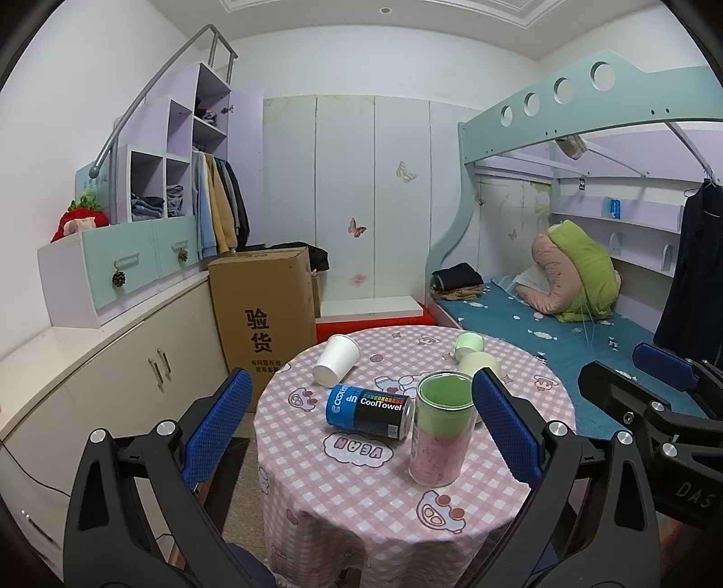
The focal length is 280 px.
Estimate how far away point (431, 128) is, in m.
1.670
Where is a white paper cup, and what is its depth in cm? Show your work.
Position in the image: (337, 360)
Edges: (316, 383), (352, 339)
Apparent size = sqrt((352 - 316)^2 + (383 - 339)^2) = 57 px
Physical size ≈ 10.5 cm
Distance = focal length * physical size / apparent size = 280 * 10.5 / 57 = 51.6 cm
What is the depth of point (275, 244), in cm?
179.1
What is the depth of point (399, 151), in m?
1.704
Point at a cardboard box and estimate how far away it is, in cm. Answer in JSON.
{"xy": [265, 308], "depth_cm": 117.6}
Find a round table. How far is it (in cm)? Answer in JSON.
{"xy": [362, 498], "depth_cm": 25.4}
